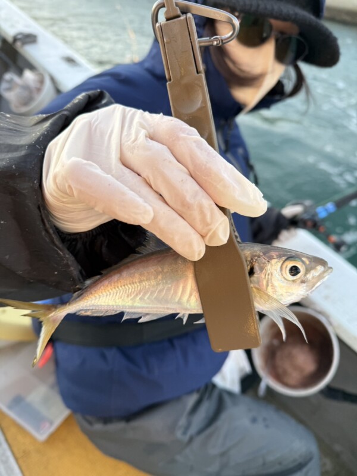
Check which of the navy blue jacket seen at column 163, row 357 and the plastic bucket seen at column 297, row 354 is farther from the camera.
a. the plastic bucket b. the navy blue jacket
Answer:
a
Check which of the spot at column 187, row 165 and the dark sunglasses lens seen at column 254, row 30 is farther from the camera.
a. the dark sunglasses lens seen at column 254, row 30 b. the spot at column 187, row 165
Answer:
a
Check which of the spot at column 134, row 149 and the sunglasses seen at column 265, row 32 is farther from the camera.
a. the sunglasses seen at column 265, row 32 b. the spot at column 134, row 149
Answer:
a
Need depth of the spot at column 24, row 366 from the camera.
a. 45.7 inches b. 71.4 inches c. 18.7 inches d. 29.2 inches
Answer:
d
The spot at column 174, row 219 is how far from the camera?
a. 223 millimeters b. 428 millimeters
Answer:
b
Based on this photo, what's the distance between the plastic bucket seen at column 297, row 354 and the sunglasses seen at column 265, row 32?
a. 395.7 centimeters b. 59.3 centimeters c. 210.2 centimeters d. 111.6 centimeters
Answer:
b
